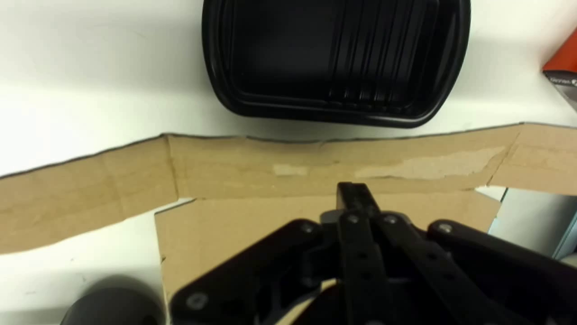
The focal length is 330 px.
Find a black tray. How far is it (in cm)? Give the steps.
Position in the image: (315, 59)
Endpoints: (205, 64), (462, 64)
Size in the image = 462 - 205 = 257 px
True size ≈ 24.8 cm
Depth = focal length · true size / size in the image = 330 · 24.8 / 257 = 31.8 cm
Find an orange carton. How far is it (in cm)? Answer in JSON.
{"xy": [565, 59], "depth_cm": 36.2}
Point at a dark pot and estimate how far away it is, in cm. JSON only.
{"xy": [113, 309], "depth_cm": 34.3}
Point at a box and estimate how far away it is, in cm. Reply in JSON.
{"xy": [266, 208], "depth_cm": 23.3}
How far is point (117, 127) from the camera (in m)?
0.325
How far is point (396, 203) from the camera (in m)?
0.256
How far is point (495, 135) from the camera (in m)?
0.224
